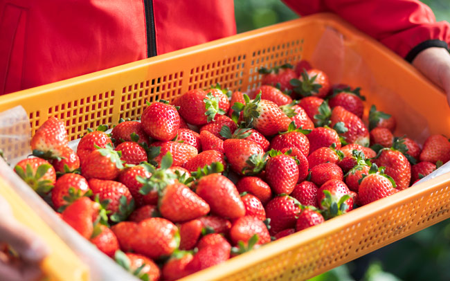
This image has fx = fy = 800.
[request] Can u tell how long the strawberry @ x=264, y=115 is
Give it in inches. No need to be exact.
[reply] 2 inches.
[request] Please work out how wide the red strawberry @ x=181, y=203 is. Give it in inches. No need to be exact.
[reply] 1 inch.
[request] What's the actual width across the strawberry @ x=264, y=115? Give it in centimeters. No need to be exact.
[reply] 3 centimeters.
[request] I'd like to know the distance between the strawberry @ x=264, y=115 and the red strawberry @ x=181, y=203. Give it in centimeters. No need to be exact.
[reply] 15 centimeters.
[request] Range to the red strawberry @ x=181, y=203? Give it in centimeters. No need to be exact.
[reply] 61 centimeters.
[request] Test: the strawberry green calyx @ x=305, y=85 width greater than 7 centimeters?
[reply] Nope.
